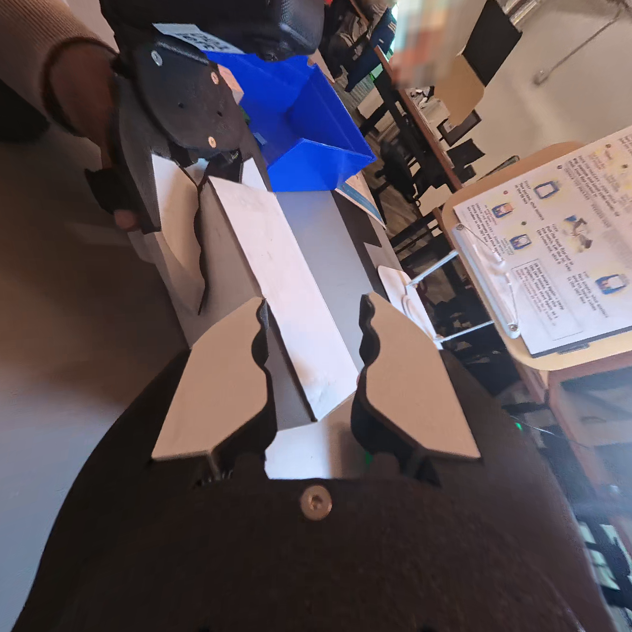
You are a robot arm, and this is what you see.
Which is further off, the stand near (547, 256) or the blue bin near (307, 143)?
The stand
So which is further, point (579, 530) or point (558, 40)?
Point (558, 40)
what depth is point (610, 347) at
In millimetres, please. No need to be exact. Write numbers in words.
Three hundred seventy-eight millimetres
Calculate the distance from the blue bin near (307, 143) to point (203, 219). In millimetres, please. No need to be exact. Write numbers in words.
Two hundred eleven millimetres
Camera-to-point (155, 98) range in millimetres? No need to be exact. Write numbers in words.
One hundred thirty-eight millimetres
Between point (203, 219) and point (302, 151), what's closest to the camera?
Point (203, 219)
